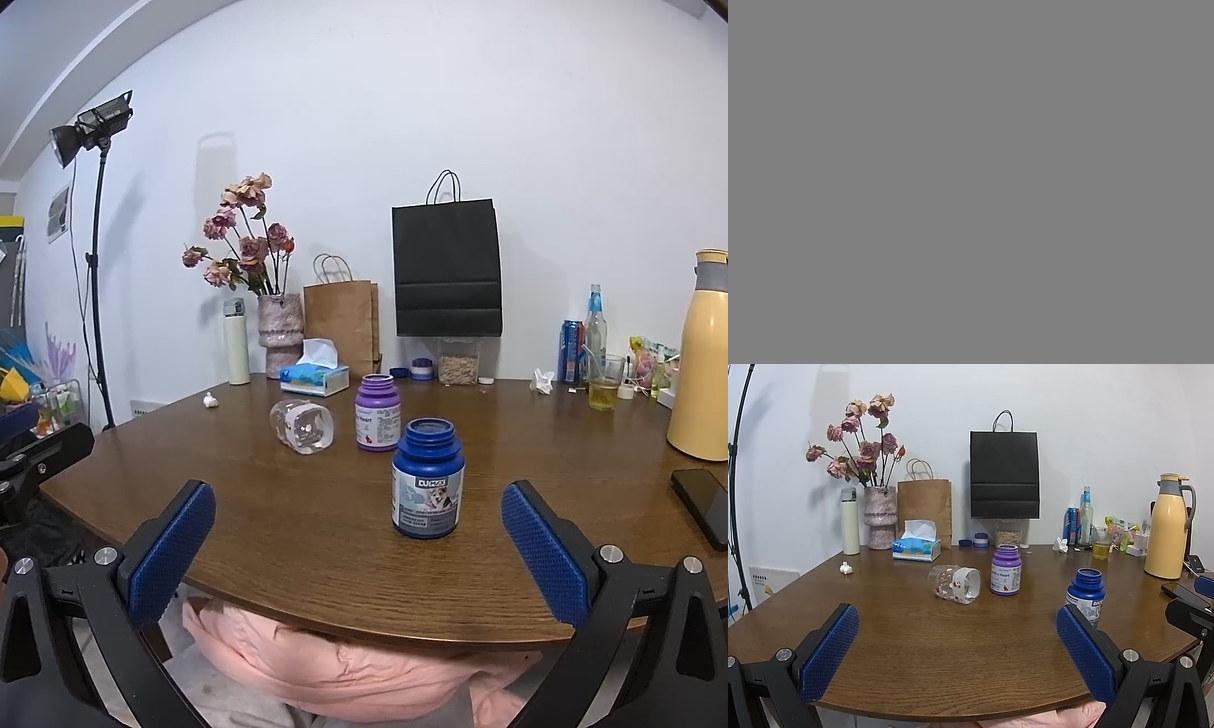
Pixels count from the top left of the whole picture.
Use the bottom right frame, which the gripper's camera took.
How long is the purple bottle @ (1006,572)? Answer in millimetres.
108 millimetres.
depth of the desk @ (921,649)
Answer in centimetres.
29.5 centimetres.
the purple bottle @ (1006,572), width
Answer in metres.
0.062 metres.
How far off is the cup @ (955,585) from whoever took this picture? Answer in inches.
16.8 inches.
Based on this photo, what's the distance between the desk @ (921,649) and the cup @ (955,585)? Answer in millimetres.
154 millimetres.
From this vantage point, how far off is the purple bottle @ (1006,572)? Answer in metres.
0.462 metres.
